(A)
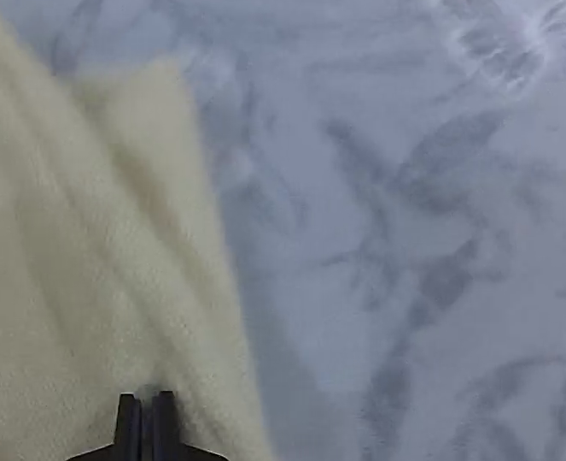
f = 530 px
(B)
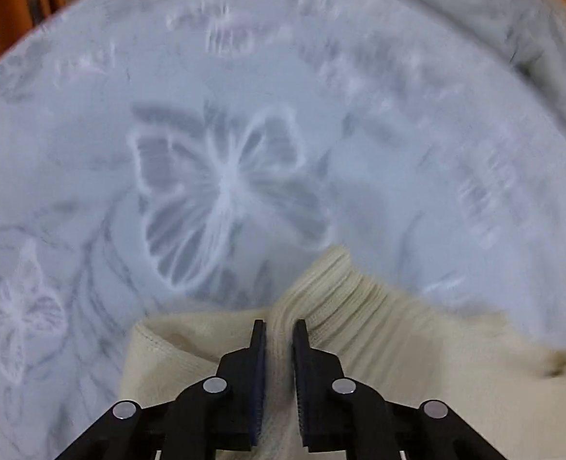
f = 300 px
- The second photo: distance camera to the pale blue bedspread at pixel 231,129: 19 centimetres
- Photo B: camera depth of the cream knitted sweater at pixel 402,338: 15 centimetres
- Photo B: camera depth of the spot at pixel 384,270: 17 centimetres
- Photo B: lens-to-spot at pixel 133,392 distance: 11 centimetres
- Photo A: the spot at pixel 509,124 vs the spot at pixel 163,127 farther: the spot at pixel 509,124
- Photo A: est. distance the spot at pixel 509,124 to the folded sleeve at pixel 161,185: 15 centimetres
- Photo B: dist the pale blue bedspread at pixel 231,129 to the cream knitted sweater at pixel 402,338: 17 centimetres
